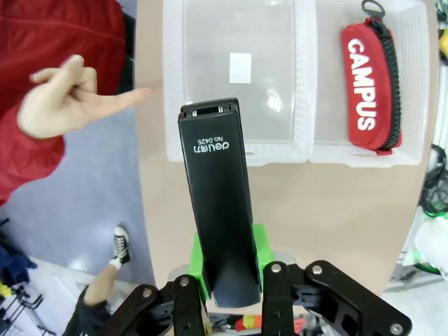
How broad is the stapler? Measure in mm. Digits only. 27
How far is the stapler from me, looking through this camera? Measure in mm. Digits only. 117
